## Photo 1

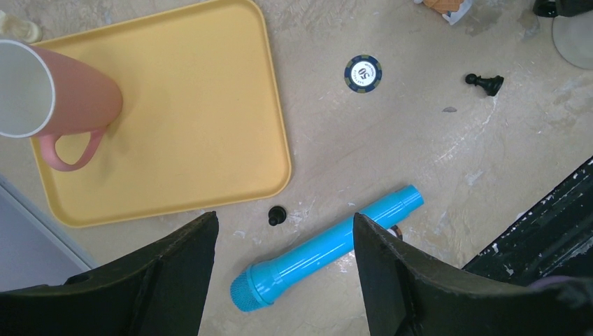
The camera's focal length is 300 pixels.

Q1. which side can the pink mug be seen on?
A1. Left

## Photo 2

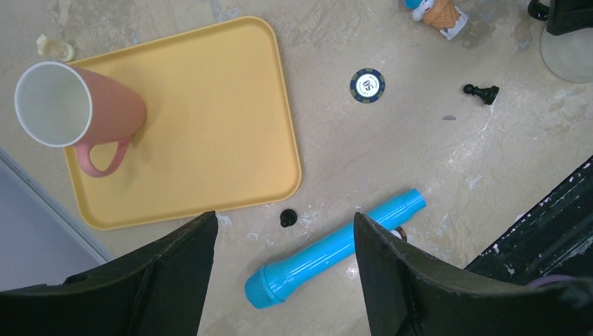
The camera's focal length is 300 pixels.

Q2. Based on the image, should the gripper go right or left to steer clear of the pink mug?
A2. Right

